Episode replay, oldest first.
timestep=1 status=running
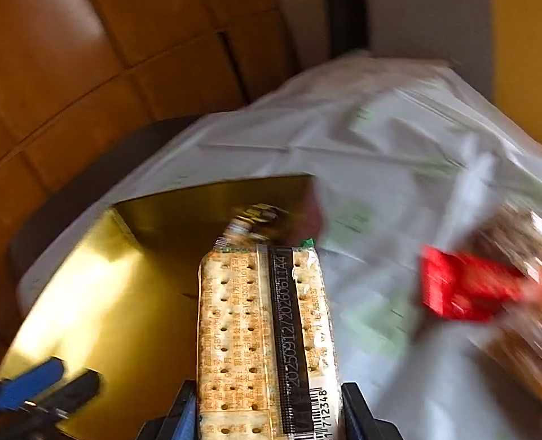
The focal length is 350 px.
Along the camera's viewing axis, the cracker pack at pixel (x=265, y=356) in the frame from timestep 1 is 102 millimetres out.
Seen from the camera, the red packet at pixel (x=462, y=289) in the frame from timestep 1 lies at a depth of 219 millimetres.
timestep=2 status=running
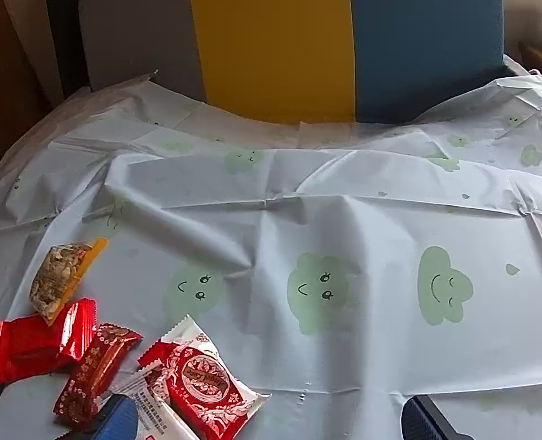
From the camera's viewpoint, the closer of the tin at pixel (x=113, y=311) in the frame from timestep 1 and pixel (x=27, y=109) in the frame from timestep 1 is the tin at pixel (x=113, y=311) in the frame from timestep 1.
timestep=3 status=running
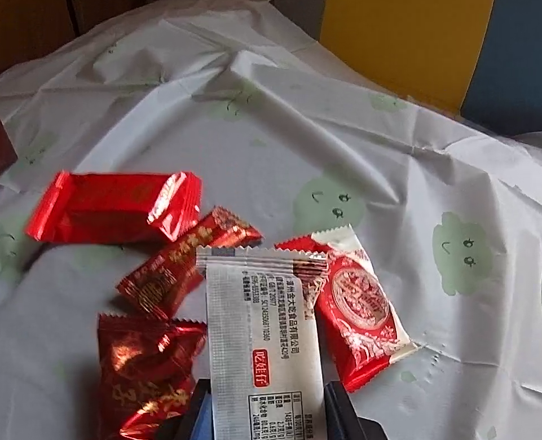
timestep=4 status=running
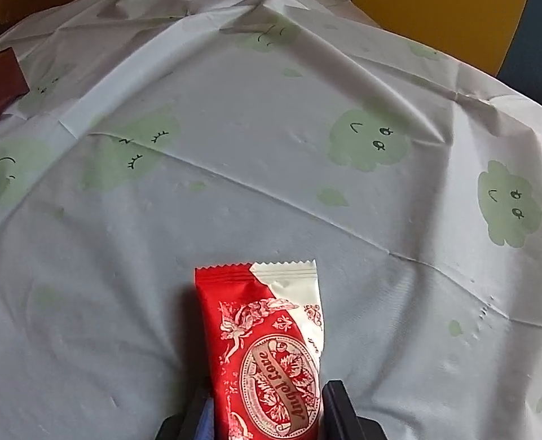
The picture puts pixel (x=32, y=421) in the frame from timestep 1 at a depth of 117 millimetres.
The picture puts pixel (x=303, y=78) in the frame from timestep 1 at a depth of 814 millimetres.
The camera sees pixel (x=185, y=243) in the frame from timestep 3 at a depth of 181 millimetres.
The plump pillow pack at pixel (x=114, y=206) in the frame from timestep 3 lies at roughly 199 millimetres from the camera.
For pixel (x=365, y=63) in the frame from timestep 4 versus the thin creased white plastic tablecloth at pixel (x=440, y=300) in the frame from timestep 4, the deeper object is pixel (x=365, y=63) in the frame from timestep 4.
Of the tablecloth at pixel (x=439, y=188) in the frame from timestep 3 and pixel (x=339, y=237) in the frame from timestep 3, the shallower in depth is pixel (x=339, y=237) in the frame from timestep 3.
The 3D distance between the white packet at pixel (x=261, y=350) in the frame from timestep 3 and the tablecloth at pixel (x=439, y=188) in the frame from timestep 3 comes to 203 millimetres.
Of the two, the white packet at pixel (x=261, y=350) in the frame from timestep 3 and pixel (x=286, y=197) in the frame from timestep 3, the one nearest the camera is the white packet at pixel (x=261, y=350) in the frame from timestep 3.
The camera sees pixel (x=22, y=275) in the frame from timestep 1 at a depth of 511 millimetres.
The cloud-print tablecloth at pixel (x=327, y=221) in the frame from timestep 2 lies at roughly 284 millimetres from the camera.
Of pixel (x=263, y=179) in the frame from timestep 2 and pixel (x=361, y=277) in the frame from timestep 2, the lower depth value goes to pixel (x=361, y=277) in the frame from timestep 2.
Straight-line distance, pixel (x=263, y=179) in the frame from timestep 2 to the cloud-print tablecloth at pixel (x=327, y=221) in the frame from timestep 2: 87 millimetres.
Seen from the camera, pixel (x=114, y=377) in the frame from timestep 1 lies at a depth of 261 millimetres.
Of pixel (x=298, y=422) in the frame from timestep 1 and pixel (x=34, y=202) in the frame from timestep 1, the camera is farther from pixel (x=34, y=202) in the frame from timestep 1.
